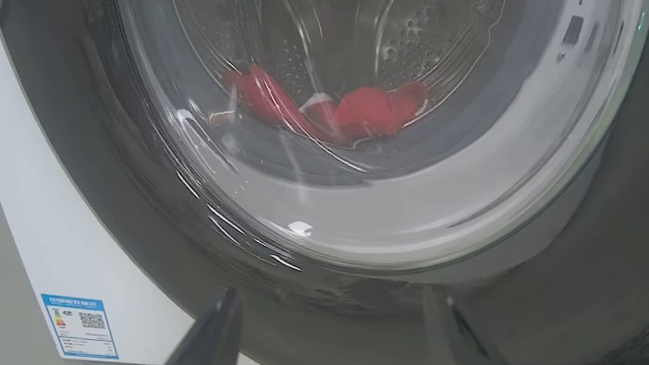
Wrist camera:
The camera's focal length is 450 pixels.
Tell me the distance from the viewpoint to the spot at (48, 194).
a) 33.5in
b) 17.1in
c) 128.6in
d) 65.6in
b)
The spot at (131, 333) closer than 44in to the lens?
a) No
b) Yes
b)
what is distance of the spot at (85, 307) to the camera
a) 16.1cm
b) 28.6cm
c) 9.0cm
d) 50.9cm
d)
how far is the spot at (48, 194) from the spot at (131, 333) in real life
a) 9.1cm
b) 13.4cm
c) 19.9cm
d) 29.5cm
c)
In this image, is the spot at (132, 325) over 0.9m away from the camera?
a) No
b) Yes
a)
